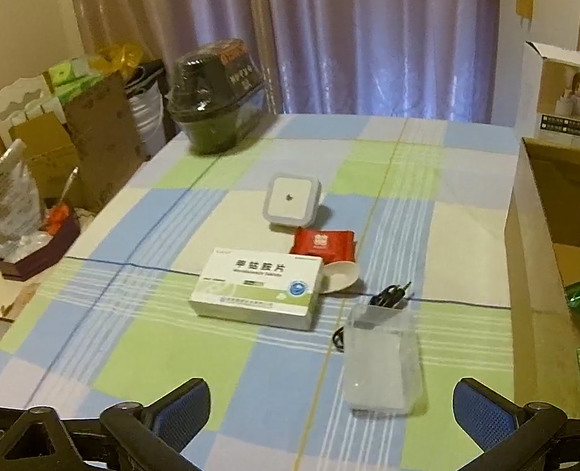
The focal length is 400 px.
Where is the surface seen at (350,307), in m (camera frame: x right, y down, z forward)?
(0.059, 0.069, 0.383)

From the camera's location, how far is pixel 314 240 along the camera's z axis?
1.436 ft

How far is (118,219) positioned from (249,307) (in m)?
0.322

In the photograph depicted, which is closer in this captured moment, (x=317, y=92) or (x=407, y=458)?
(x=407, y=458)

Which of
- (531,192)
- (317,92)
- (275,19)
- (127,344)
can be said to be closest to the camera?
(531,192)

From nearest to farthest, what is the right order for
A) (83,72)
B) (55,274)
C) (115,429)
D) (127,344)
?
1. (115,429)
2. (127,344)
3. (55,274)
4. (83,72)

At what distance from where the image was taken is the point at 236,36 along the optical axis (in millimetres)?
1449

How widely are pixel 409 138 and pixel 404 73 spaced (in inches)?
37.63

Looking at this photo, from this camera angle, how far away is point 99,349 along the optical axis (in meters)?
0.383

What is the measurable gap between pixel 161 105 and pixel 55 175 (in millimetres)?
608

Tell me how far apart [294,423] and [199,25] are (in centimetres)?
160.5

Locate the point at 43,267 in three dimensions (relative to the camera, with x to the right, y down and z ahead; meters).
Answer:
(-0.701, 0.067, 0.992)

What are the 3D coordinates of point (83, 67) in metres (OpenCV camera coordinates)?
(-0.779, -0.651, 1.286)

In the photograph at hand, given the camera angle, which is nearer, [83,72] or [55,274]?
[55,274]

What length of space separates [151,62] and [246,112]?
3.734 feet

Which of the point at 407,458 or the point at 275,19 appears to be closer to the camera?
the point at 407,458

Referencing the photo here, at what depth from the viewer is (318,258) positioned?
39.9cm

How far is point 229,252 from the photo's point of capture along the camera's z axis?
424mm

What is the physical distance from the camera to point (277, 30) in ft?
4.703

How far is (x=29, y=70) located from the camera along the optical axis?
59.69 inches

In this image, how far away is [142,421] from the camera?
8.4 cm

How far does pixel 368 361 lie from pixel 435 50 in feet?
4.562

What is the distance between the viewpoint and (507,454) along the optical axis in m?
0.061
